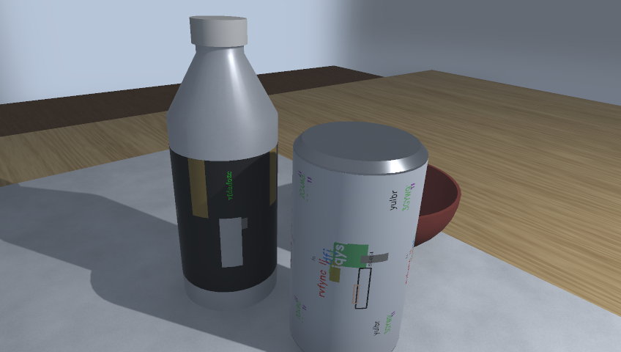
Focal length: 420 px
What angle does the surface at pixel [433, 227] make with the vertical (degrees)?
14

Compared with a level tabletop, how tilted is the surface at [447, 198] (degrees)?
73

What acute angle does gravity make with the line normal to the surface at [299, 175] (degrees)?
90

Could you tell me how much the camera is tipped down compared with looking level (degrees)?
24

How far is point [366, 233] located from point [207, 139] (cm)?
10

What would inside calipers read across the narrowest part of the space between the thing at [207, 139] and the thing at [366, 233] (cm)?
2

